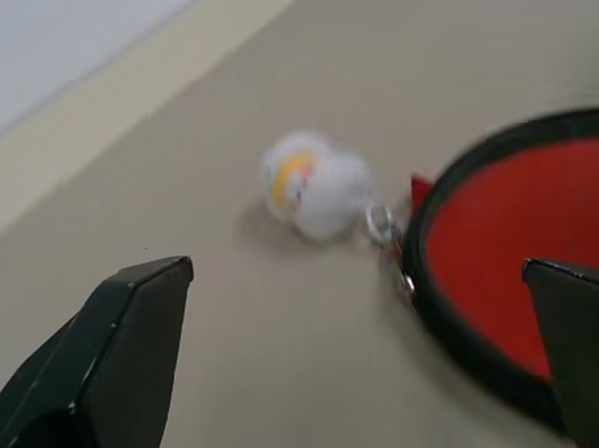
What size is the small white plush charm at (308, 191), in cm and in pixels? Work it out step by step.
Physical size ≈ 4.7 cm
Edges: (289, 224), (334, 146)
Size in pixels = √((334 − 289)² + (224 − 146)²) = 90 px
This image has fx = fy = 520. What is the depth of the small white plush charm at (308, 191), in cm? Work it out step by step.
Depth = focal length × physical size ÷ size in pixels = 520 × 4.7 ÷ 90 = 27.2 cm
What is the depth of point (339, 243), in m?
0.269
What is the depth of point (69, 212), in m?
0.377
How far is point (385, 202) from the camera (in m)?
0.280
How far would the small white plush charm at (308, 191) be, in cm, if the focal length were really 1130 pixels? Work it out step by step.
Depth = focal length × physical size ÷ size in pixels = 1130 × 4.7 ÷ 90 = 59.0 cm
